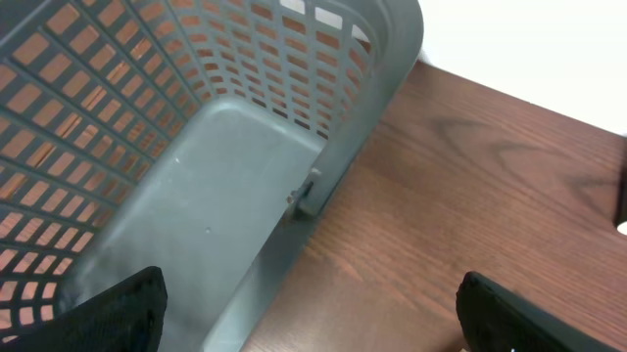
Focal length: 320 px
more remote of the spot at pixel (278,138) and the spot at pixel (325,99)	the spot at pixel (278,138)
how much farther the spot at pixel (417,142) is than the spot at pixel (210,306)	7.5 cm
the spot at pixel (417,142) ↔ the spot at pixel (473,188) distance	10.1 cm
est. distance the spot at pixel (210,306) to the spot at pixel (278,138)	24.0 cm
